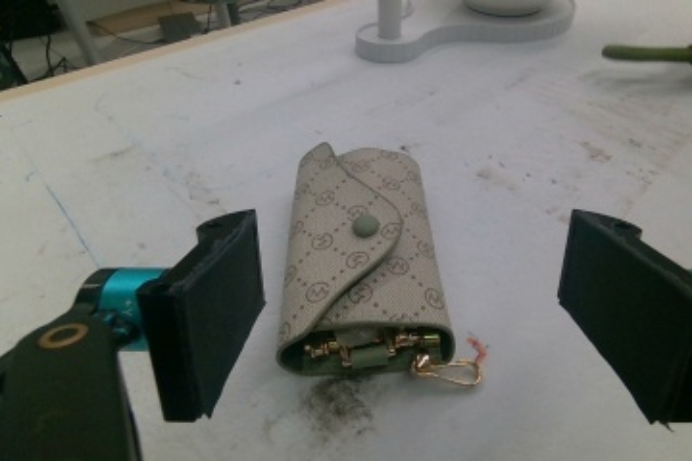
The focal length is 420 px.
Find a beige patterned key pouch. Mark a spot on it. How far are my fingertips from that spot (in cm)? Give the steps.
Where the fingertips would meet: at (410, 258), depth ≈ 11.4 cm
Beige patterned key pouch: at (364, 312), depth ≈ 14.2 cm
Ahead = object depth - fingertip depth = 14.2 - 11.4 = 2.8 cm
Right of the fingertips ≈ -1.3 cm
Down from the fingertips ≈ 2.0 cm
Distance = sqrt(ahead^2 + right^2 + down^2) = sqrt(2.8^2 + (-1.3)^2 + 2.0^2) = 3.7 cm
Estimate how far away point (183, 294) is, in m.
0.069
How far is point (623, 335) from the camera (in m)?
0.083
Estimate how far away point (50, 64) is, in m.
1.566
